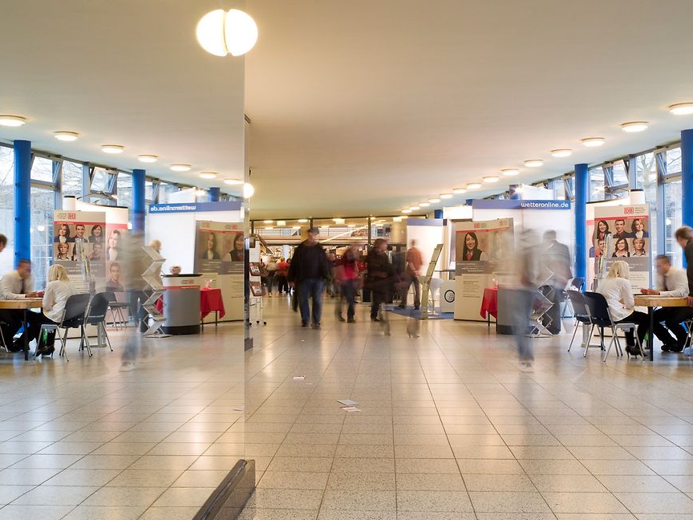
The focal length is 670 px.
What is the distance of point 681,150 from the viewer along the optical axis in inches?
490

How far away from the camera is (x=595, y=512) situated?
314 cm

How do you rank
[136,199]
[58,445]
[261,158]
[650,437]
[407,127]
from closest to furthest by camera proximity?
[58,445], [136,199], [650,437], [407,127], [261,158]

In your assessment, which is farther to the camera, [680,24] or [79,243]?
[680,24]

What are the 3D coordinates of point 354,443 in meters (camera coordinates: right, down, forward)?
(0.05, 1.20, 4.42)

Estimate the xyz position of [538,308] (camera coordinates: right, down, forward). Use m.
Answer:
(3.30, 0.83, 11.63)

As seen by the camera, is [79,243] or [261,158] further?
[261,158]

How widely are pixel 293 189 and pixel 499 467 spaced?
654 inches

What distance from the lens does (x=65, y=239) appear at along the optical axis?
5.82 ft

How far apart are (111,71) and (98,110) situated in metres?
0.38

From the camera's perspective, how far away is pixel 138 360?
2071 mm

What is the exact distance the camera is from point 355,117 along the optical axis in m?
10.3

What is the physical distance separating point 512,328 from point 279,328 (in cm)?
424

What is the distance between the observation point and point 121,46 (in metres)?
2.24

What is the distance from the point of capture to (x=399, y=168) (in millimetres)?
15785

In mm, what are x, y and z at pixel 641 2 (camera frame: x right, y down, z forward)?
(2471, -2162, 5692)

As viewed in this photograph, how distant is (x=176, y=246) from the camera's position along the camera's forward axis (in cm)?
221

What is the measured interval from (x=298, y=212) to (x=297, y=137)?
57.2 feet

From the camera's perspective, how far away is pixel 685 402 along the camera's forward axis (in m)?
5.77

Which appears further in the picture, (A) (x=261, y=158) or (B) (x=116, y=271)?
(A) (x=261, y=158)

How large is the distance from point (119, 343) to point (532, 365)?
6705 millimetres

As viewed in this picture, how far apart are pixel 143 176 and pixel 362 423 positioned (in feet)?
10.7

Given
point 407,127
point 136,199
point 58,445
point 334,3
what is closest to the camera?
point 58,445
